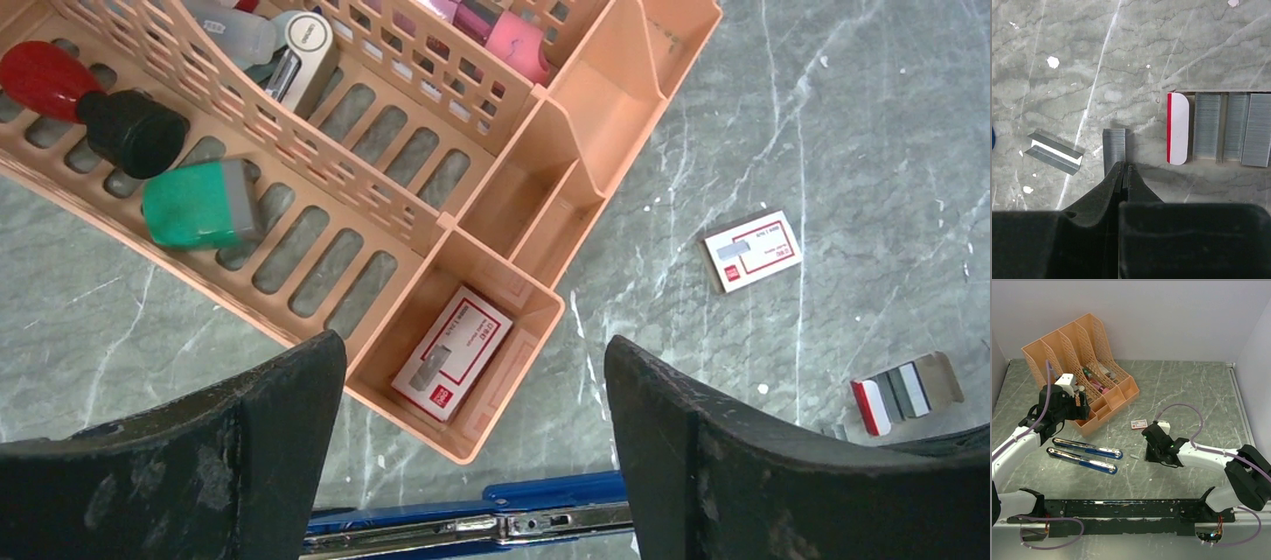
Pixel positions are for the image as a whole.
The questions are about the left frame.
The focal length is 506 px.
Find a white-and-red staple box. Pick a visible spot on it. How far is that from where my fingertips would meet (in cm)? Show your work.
Where the fingertips would meet: pixel (473, 342), depth ~ 14.9 cm
White-and-red staple box: pixel (453, 354), depth ~ 28.4 cm
Ahead = object depth - fingertip depth = 28.4 - 14.9 = 13.5 cm
Right of the fingertips ~ -1.6 cm
Down from the fingertips ~ 2.2 cm
Total distance = sqrt(ahead**2 + right**2 + down**2) = sqrt(13.5**2 + (-1.6)**2 + 2.2**2) = 13.8 cm
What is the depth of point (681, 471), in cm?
8.8
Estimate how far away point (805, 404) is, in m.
0.34
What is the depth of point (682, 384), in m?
0.10
